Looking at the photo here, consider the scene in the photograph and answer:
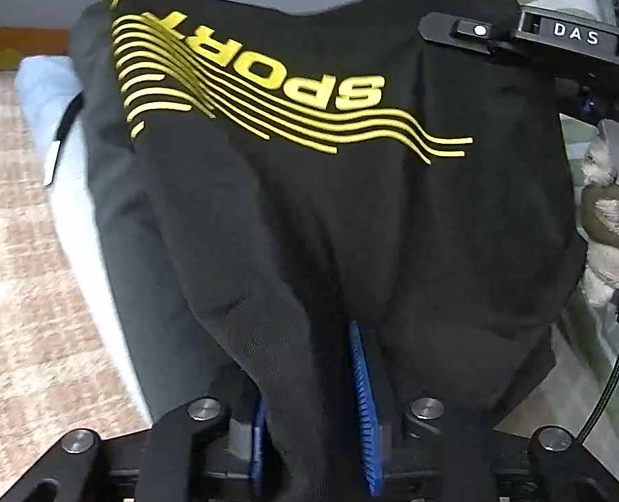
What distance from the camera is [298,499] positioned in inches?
3.31

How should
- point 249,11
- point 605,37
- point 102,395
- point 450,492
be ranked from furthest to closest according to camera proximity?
point 249,11
point 102,395
point 605,37
point 450,492

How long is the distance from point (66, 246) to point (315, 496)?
0.444 feet

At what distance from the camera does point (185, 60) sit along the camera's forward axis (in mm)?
151

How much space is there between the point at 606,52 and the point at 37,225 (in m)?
0.256

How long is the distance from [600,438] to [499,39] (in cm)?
39.1

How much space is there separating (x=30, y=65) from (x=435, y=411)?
244 mm

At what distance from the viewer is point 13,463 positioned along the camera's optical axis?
0.111m

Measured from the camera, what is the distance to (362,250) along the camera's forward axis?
14.9 cm

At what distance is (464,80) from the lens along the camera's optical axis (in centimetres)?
17.6

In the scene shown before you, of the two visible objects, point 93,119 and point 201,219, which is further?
point 93,119

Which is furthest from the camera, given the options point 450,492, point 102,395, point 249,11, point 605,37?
point 249,11

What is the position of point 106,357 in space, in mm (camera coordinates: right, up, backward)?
(-85, -46, -157)

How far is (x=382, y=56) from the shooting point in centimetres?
18.3

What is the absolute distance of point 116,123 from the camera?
0.461 ft

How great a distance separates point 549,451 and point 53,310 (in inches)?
7.07

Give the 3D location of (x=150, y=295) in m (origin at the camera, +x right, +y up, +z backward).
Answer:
(-0.048, -0.014, -0.120)

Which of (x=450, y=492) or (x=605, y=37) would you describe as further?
(x=605, y=37)

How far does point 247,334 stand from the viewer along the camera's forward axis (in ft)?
0.328

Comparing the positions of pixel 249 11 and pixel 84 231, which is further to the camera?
pixel 249 11

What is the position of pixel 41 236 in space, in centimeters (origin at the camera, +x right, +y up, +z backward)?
(-12.6, 0.5, -16.8)

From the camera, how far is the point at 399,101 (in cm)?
17.4

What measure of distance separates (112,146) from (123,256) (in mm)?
45
